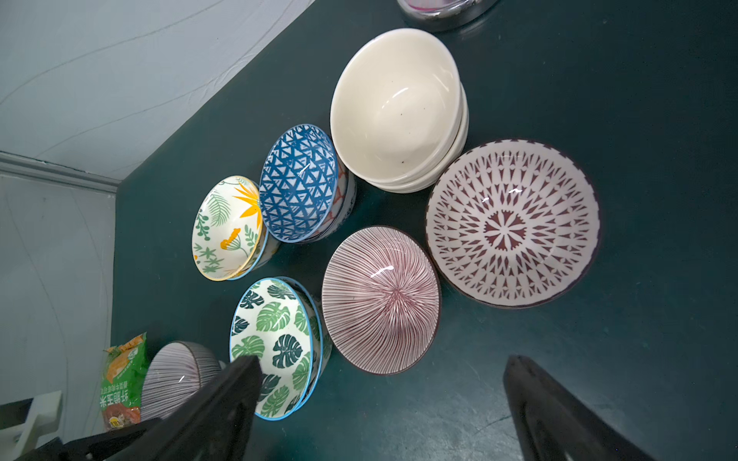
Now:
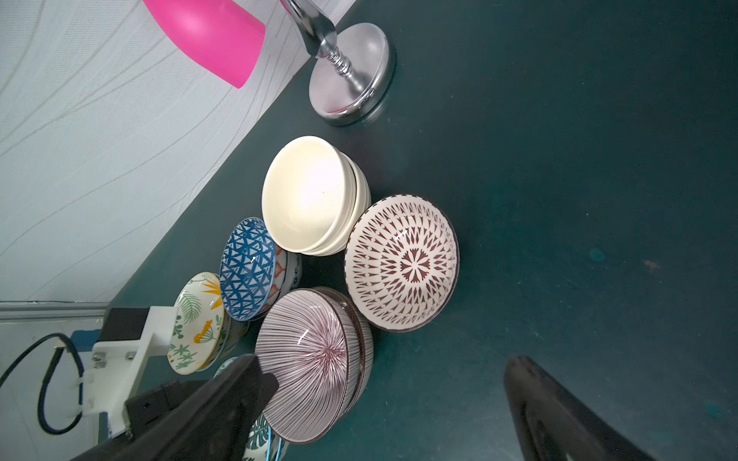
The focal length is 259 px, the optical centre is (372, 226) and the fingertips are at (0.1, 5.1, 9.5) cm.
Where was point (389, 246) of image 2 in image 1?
[476, 200]
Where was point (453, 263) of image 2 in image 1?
[578, 243]
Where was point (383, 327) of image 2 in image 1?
[465, 293]
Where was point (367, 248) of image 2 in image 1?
[451, 197]
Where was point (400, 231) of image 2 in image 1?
[496, 186]
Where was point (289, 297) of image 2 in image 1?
[369, 231]
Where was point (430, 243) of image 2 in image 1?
[533, 209]
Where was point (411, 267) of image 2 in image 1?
[499, 231]
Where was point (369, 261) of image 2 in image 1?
[450, 212]
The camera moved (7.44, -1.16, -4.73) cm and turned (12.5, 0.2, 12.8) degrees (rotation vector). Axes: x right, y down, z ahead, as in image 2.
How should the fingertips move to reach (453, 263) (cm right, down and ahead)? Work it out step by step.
In image 1: (578, 243)
Lens distortion: small
Without the rotation = (578, 243) rotated by (-12.5, -0.2, -12.8) degrees = (585, 253)
Shift in x = 585 - 453 = 132 px
Pixels from centre = 585 - 372 = 213 px
Depth = (focal length * move right - pixels from centre * move ahead) / shift = (259 * 7.44 - 213 * (-4.73)) / 132 = (1926.96 - (-1007.49)) / 132 = 2934.45 / 132 = 22.2 cm
Right of the camera: about 7.0 cm
Down from the camera: about 2.9 cm
From the fingertips = (right, down, depth) - fingertips = (7.0, 2.9, 22.2) - (0.1, 5.1, 9.5) = (6.9, -2.2, 12.7) cm
Would closing now pinch that exact spot? no
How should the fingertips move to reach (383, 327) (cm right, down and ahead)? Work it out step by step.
In image 1: (465, 293)
Lens distortion: small
Without the rotation = (465, 293) rotated by (-12.5, -0.2, -12.8) degrees = (491, 332)
Shift in x = 491 - 383 = 108 px
Pixels from centre = 491 - 372 = 119 px
Depth = (focal length * move right - pixels from centre * move ahead) / shift = (259 * 7.44 - 119 * (-4.73)) / 108 = (1926.96 - (-562.87)) / 108 = 2489.83 / 108 = 23.1 cm
Right of the camera: about 1.0 cm
Down from the camera: about 8.4 cm
From the fingertips = (right, down, depth) - fingertips = (1.0, 8.4, 23.1) - (0.1, 5.1, 9.5) = (0.9, 3.3, 13.6) cm
Would closing now pinch that exact spot? no
